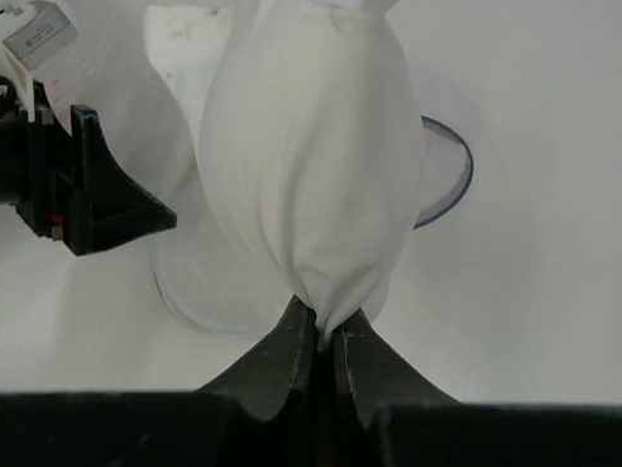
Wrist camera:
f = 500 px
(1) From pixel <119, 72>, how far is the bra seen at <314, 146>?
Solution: 49.4 cm
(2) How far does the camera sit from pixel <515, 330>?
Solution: 44.4 cm
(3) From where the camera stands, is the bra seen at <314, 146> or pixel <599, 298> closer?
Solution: the bra seen at <314, 146>
